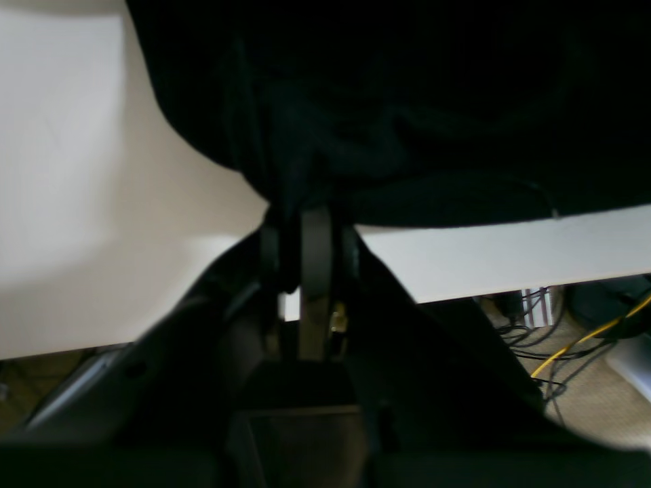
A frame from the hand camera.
farther of point (148, 217) and the cloth at (405, 102): Point (148, 217).
which nearer point (605, 175) vs point (93, 144): Point (605, 175).
viewer distance to point (571, 229): 17 centimeters.
sensor-to-point (26, 142) distance: 18 centimeters.
point (22, 229) distance to camera: 19 centimeters.
point (45, 331) camera distance: 21 centimeters.
the cloth at (405, 102) to point (571, 229) dist: 10 centimeters.
